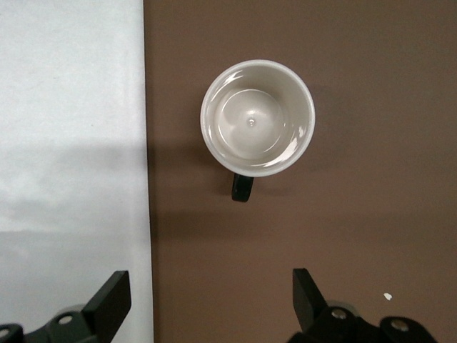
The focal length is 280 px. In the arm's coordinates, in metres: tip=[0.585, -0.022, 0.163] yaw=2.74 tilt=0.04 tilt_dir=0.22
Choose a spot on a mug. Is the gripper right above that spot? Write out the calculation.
Mug: at (257, 118)
Going straight down, the gripper lands at: (224, 203)
Offset right in the picture ≈ 0.040 m
Offset up in the picture ≈ 0.097 m
Picture right, in the arm's axes = (cos(yaw), sin(yaw)) = (cos(2.74), sin(2.74)) = (-0.920, 0.391)
Picture up, in the arm's axes = (-sin(yaw), cos(yaw)) = (-0.391, -0.920)
Move = offset right · picture right + offset up · picture up = 0.040 · (-0.920, 0.391) + 0.097 · (-0.391, -0.920) = (-0.075, -0.074) m
New position = tip + move = (0.585, -0.022) + (-0.075, -0.074) = (0.510, -0.096) m
Length of the move = √((-0.075)² + (-0.074)²) = 0.105 m
Lined up (within 0.02 m)? 0.105 ≥ 0.02, so no
